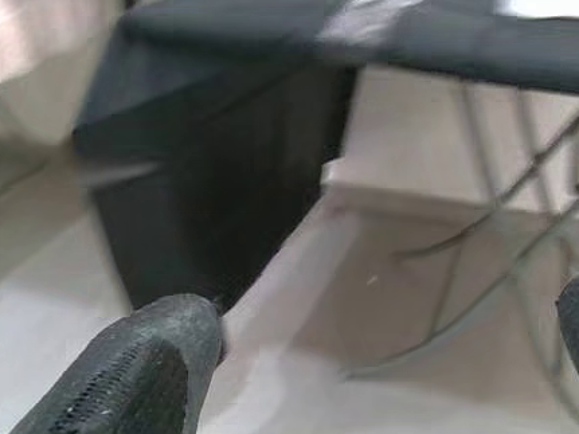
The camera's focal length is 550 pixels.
Query: Please compute the straight-line distance between the surface at column 298, row 401 and the surface at column 304, row 18. Answer in a sentence.
Result: The surface at column 304, row 18 lies at a distance from the surface at column 298, row 401 of about 651mm.
Query: How far off is the surface at column 358, row 388 from the surface at column 390, row 386? Answer in a sentence.
Result: The segment joining the surface at column 390, row 386 and the surface at column 358, row 388 has a length of 58mm.
Query: Quick sanity check: the surface at column 329, row 53 more than 300mm out from the camera?
Result: Yes
Query: Find how much deeper the surface at column 358, row 388 is than the surface at column 559, row 226 in this image. Answer in a sentence.
Result: Relative to the camera, the surface at column 358, row 388 is deeper than the surface at column 559, row 226 by 151mm.
Query: Quick one: depth of the surface at column 554, row 425? Answer in a sentence.
Result: The camera sees the surface at column 554, row 425 at a depth of 856mm.
